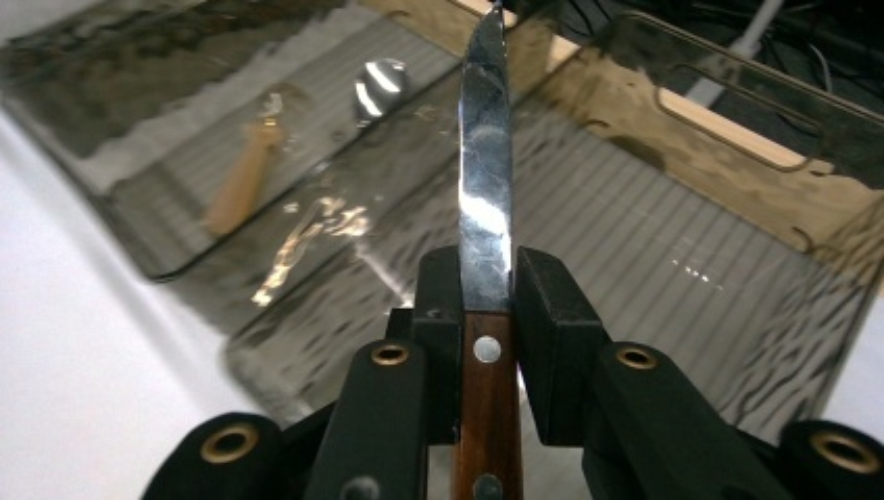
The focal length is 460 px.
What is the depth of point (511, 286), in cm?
9.2
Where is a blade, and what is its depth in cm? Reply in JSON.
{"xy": [486, 148], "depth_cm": 10.2}
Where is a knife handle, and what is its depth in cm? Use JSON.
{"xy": [486, 467], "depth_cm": 7.8}
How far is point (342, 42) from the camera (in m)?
0.348
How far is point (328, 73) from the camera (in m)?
0.330
